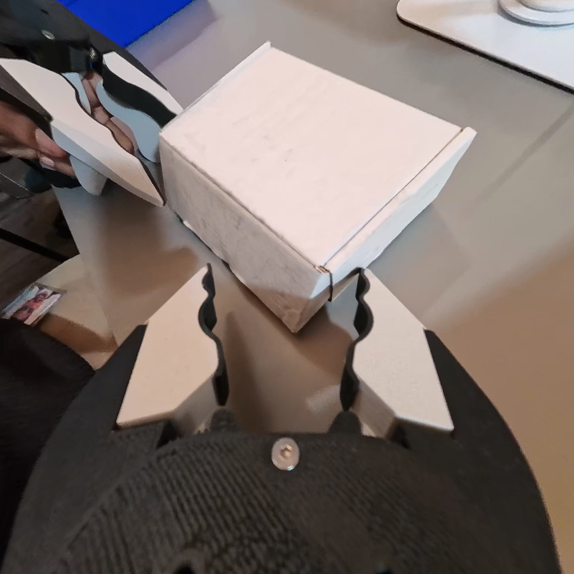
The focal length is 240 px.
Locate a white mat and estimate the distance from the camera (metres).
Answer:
[497,40], 0.206 metres

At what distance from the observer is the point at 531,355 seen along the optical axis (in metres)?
0.13

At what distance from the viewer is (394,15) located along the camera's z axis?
9.67 inches

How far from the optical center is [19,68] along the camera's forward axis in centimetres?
13.4

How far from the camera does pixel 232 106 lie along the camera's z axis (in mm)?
154

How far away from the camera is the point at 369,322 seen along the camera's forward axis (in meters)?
0.09

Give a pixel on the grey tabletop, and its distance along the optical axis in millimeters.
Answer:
[465, 279], 149 millimeters

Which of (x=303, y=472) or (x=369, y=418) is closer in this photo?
(x=303, y=472)

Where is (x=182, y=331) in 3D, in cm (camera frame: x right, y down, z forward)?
(-3.7, 1.6, 8.5)

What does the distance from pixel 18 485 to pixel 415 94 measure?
0.42 metres

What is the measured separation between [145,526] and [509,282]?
0.19m

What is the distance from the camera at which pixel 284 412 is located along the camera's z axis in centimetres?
14.1

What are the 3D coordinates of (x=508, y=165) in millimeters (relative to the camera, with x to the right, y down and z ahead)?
(156, -86, 170)

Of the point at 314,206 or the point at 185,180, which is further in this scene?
the point at 185,180

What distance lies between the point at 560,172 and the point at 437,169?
115mm

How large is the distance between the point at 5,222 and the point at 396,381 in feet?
6.79

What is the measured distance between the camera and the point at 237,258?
0.16m

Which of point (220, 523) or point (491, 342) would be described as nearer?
point (220, 523)

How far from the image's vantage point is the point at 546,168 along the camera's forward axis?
16.4cm
